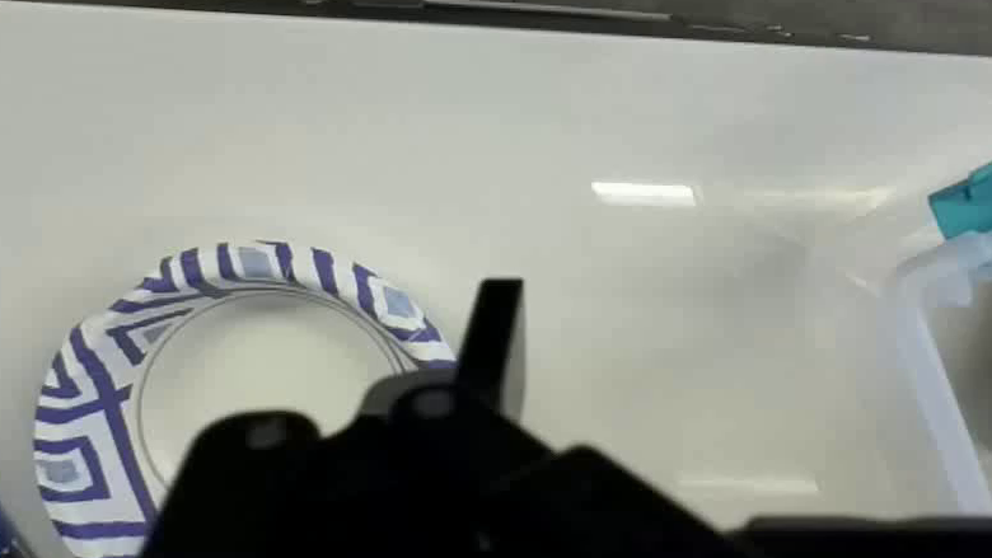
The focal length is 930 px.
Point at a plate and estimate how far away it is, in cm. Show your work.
Location: (261, 326)
Endpoints: (40, 488), (371, 271)
Size in the image = sqrt((371 - 40)^2 + (488 - 271)^2) = 396 px
True size ≈ 13.8 cm
Distance = focal length * true size / size in the image = 930 * 13.8 / 396 = 32.4 cm
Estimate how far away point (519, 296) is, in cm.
14.8
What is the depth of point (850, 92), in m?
0.375
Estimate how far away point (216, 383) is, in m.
0.360
